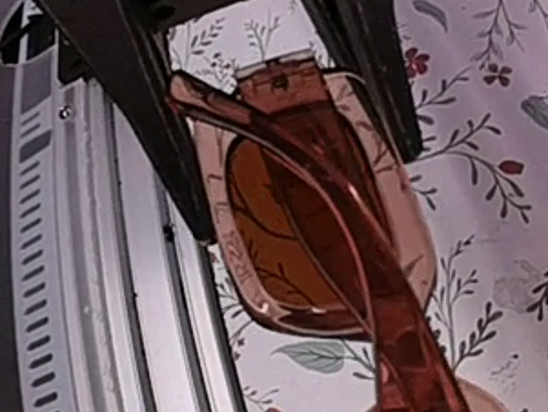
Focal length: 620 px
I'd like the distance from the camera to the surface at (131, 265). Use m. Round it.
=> 0.33
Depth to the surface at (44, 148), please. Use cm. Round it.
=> 40
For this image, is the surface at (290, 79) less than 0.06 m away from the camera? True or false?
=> false
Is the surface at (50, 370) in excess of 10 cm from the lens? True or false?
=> true
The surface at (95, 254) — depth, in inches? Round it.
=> 13
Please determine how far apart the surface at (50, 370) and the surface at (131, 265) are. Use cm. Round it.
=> 7
